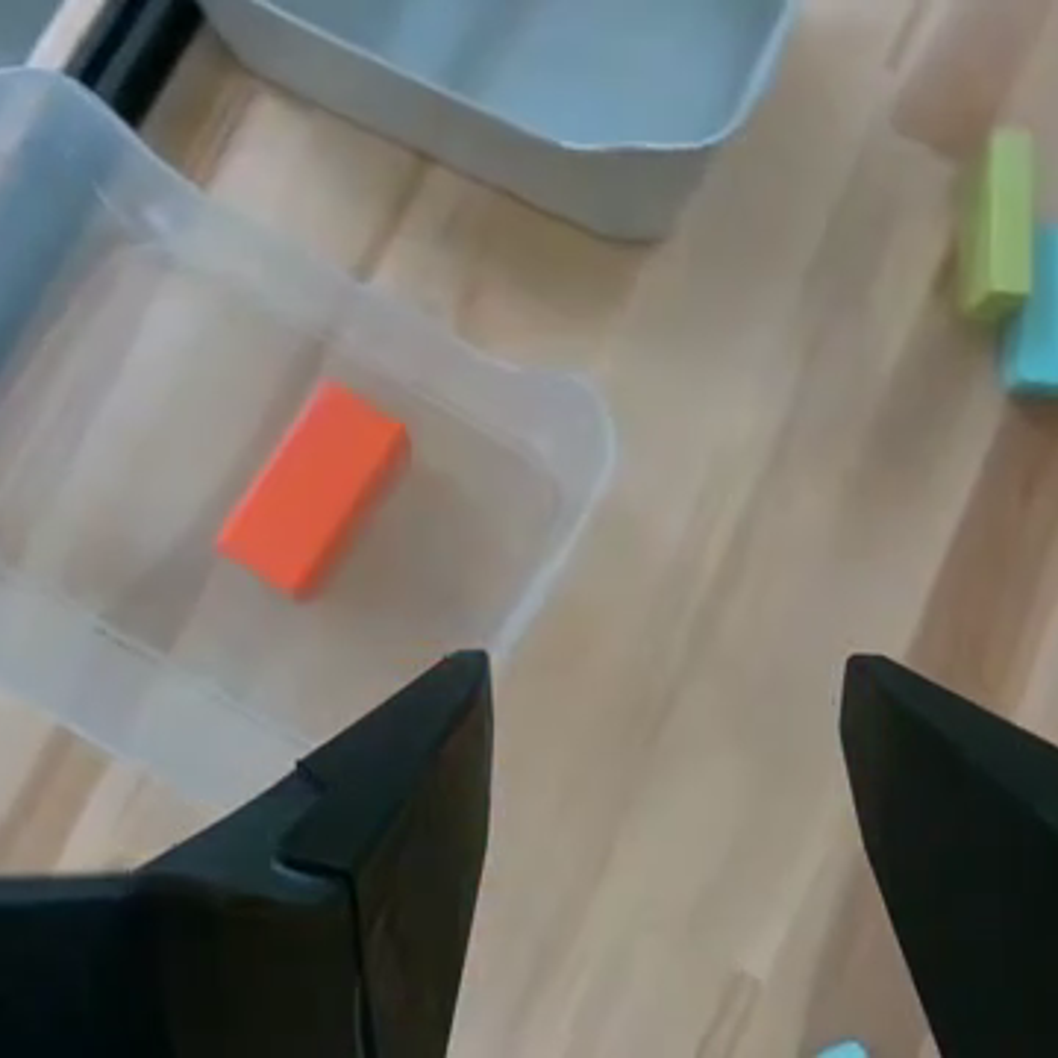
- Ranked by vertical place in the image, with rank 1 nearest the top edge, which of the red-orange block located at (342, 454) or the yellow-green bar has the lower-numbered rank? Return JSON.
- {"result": "the yellow-green bar"}
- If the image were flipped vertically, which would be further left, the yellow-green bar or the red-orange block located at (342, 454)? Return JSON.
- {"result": "the red-orange block"}
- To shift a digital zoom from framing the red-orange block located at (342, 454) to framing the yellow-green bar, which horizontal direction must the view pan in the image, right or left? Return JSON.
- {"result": "right"}
